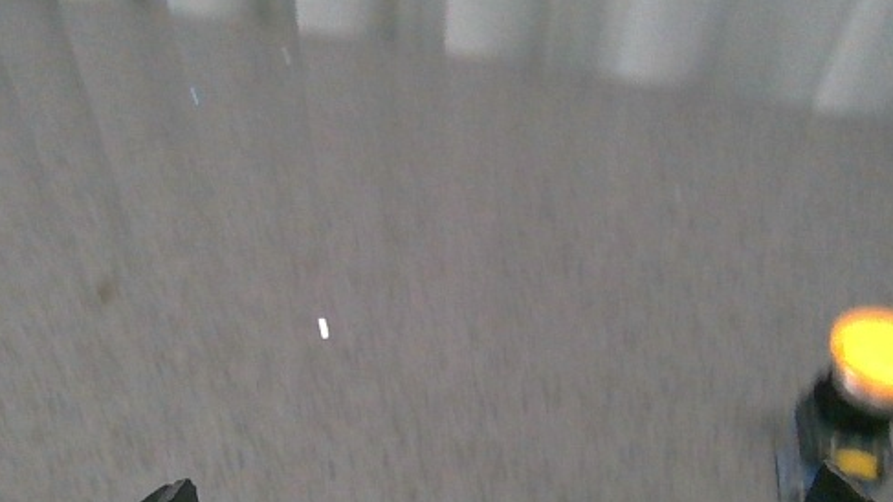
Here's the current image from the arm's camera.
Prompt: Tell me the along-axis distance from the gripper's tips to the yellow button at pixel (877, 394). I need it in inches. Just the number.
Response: 4.9

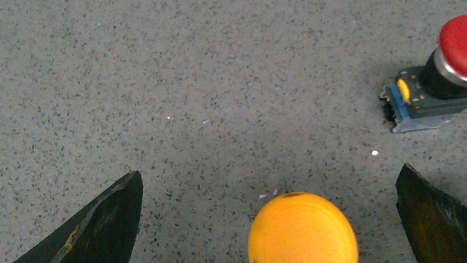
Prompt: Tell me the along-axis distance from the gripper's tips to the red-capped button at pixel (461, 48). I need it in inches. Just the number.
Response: 2.3

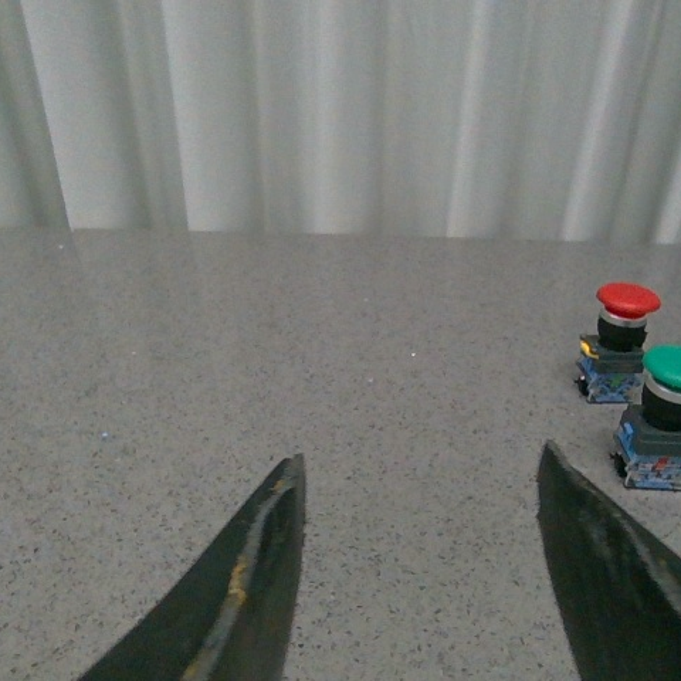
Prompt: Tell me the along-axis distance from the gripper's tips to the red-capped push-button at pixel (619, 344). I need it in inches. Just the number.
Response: 9.5

